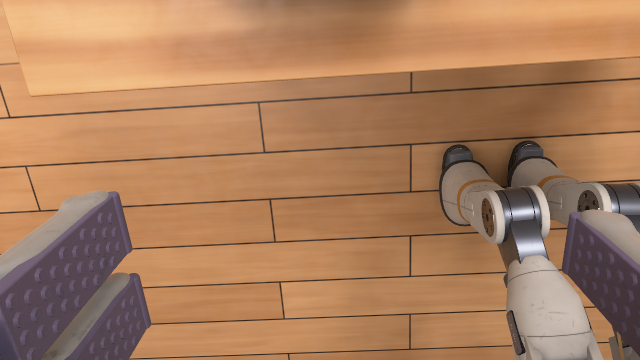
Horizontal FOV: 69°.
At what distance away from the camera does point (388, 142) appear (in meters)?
1.159

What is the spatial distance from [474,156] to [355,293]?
50.8 centimetres

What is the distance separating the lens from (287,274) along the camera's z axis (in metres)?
1.313

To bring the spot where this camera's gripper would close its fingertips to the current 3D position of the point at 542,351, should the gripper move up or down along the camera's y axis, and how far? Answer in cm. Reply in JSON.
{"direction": "down", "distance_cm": 22.3}

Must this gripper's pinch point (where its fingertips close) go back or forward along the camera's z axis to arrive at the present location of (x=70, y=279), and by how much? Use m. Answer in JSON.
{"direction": "back", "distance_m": 0.028}

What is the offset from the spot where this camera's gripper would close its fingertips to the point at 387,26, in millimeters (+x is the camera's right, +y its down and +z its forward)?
(45, -138, 224)

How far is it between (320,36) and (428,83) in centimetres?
79.5

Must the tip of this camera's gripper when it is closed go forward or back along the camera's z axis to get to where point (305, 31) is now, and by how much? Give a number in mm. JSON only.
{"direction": "forward", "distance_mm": 227}

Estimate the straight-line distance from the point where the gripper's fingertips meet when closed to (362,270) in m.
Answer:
1.199

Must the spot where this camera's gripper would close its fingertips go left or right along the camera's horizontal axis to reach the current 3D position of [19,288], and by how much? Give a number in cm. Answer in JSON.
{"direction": "left", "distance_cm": 6.4}

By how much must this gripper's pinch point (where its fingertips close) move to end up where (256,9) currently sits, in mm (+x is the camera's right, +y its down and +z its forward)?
(-56, -150, 222)

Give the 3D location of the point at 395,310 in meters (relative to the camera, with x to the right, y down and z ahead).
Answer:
(0.220, 0.380, 1.349)

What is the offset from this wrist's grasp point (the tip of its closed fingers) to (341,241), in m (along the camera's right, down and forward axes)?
(0.052, 0.148, 1.137)

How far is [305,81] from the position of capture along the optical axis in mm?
1108

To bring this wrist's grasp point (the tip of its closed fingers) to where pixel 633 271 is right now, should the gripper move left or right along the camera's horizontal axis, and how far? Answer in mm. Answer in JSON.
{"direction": "right", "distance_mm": 60}

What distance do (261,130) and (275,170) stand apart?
111 mm

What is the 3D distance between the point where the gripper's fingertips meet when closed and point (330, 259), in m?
1.177

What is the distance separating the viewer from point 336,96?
1.120 metres

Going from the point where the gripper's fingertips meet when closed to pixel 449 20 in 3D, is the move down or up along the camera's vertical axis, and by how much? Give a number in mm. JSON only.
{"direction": "up", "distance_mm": 141}

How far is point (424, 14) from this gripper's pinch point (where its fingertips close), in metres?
0.274
